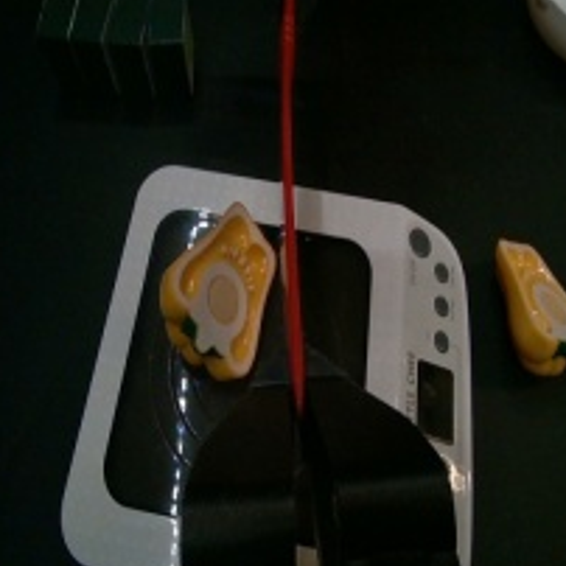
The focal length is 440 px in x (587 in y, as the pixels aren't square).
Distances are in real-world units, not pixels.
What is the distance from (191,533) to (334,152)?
24.7 centimetres

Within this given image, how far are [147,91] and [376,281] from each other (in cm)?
19.0

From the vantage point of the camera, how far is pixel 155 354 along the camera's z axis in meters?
0.222

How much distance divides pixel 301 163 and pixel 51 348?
0.172 m

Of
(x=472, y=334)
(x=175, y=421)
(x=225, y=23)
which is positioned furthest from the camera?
(x=225, y=23)

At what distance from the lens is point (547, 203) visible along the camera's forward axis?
0.944ft

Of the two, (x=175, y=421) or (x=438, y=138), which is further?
(x=438, y=138)

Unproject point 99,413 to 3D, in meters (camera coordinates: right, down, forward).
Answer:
(-0.087, 0.046, 0.206)

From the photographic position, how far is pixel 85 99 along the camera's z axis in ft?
1.008

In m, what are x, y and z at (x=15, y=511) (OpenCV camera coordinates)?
(-0.134, 0.086, 0.217)

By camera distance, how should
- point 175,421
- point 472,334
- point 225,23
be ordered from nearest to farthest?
point 175,421 < point 472,334 < point 225,23

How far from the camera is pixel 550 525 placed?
222mm

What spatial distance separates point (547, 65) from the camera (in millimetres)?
329

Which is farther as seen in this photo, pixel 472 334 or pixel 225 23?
pixel 225 23

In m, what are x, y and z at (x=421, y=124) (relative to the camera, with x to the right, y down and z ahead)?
(0.096, -0.082, 0.304)

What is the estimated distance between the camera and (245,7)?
341 mm

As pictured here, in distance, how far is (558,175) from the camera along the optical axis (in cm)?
29.5

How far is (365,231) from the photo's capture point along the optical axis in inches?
9.31

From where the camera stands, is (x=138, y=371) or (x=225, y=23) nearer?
(x=138, y=371)

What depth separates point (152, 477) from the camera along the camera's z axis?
20.4 centimetres

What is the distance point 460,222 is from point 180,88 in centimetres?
19.8

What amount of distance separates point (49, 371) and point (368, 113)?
236mm

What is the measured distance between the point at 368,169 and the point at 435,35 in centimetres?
11.3
